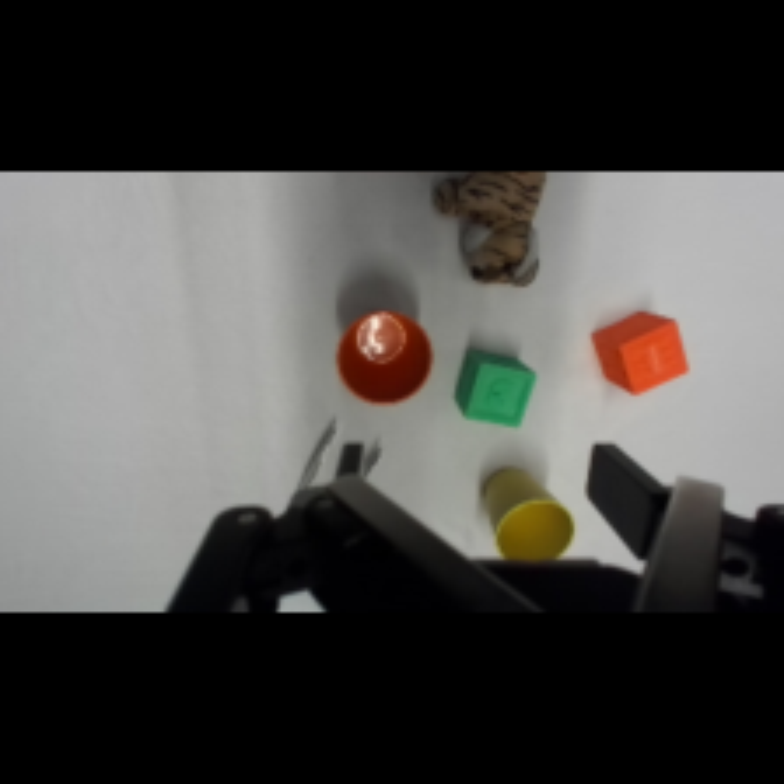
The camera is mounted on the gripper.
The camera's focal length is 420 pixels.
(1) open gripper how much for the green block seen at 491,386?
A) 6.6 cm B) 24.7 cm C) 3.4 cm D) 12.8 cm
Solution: A
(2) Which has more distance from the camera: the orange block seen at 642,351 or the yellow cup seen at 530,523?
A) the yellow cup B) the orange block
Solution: A
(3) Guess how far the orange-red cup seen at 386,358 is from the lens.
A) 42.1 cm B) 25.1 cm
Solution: A
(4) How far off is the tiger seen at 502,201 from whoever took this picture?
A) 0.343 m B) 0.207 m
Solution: A
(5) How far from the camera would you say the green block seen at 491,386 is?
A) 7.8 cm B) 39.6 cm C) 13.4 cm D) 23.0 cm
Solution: B
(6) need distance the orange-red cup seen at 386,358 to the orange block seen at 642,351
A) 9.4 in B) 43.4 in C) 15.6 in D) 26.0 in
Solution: A
